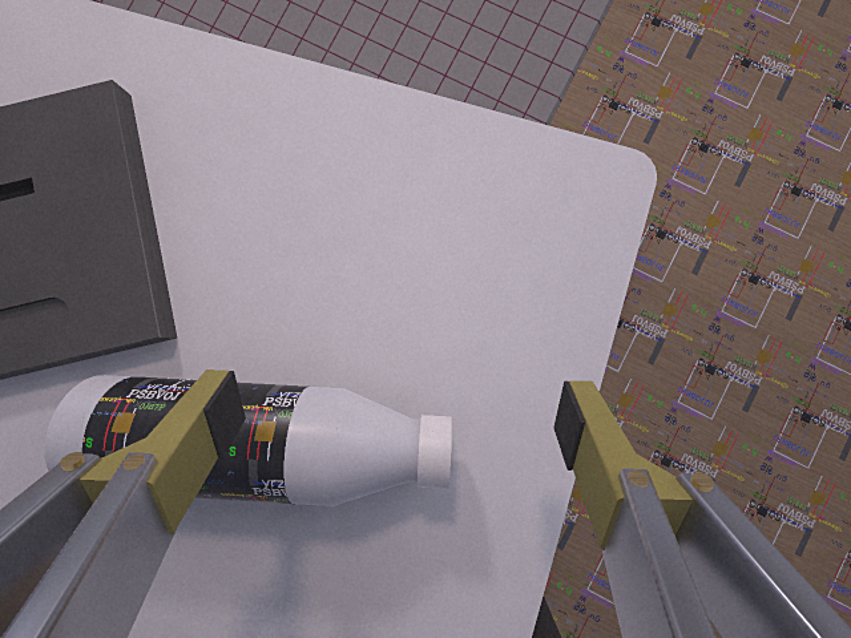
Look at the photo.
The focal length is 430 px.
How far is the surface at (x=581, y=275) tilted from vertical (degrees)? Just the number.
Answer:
90
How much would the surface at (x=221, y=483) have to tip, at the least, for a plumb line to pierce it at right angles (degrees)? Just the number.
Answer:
31
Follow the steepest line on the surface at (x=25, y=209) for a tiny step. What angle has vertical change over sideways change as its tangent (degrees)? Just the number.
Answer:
0
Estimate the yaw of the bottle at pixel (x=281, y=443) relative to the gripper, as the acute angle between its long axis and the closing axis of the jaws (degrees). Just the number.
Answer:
1
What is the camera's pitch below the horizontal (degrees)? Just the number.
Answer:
86
